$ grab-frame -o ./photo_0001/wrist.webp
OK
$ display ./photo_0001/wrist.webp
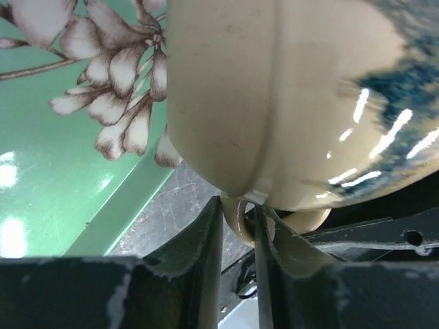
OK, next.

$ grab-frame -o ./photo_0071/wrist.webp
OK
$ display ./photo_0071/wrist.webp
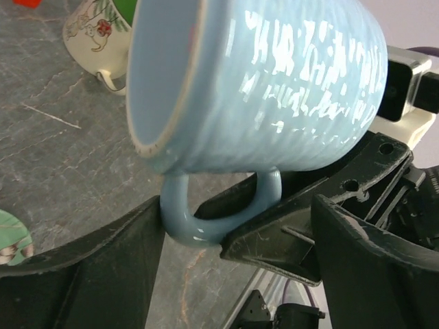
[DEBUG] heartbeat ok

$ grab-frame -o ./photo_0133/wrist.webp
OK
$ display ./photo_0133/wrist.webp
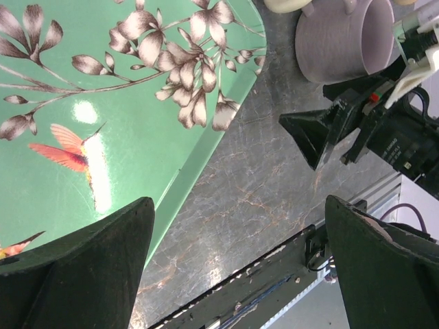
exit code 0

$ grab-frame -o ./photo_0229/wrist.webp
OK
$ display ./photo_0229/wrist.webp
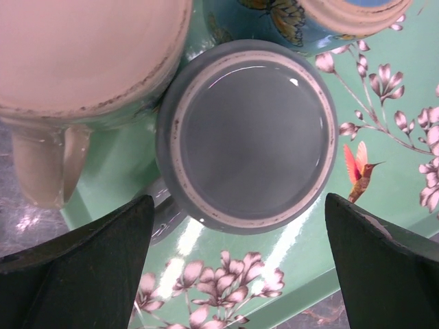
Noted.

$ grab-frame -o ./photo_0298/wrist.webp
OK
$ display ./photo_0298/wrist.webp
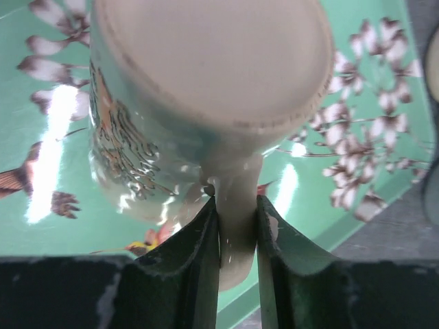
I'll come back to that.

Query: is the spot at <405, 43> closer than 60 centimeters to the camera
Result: yes
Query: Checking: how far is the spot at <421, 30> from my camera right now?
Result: The spot at <421, 30> sits about 28.9 centimeters away.
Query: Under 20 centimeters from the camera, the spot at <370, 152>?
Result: no
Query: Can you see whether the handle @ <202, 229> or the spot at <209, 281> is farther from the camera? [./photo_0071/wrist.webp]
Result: Probably the spot at <209, 281>.
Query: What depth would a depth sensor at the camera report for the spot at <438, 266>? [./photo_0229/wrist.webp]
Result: The spot at <438, 266> sits about 6.2 centimeters away.
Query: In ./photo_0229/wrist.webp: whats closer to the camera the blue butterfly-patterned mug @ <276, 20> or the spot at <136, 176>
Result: The blue butterfly-patterned mug @ <276, 20> is the nearer one.
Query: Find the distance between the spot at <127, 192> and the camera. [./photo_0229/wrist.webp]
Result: Depth: 22.2 centimeters.
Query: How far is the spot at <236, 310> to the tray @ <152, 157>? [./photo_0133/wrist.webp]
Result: They're about 25.4 centimeters apart.
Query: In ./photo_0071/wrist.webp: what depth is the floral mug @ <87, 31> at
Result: 39.6 centimeters, roughly.
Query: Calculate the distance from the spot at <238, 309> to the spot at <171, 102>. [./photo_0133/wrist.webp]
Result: I'd say 29.1 centimeters.
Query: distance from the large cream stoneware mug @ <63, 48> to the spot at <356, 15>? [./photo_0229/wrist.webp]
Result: That's roughly 11.2 centimeters.
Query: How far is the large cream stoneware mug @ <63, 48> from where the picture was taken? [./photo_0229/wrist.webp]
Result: Around 7.6 centimeters.
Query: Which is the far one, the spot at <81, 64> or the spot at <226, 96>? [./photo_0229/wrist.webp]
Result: Looks like the spot at <226, 96>.
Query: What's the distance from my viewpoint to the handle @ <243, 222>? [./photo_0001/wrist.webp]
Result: I'd estimate 12.9 centimeters.
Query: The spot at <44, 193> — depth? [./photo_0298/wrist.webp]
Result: I'd say 21.7 centimeters.
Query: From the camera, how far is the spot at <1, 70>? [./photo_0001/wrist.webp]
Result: The depth is 11.4 centimeters.
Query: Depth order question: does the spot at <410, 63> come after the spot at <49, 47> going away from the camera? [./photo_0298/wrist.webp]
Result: yes
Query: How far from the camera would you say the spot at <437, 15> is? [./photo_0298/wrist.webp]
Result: The spot at <437, 15> sits about 29.1 centimeters away.
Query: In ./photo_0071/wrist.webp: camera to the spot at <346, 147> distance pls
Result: It's about 12.7 centimeters away.
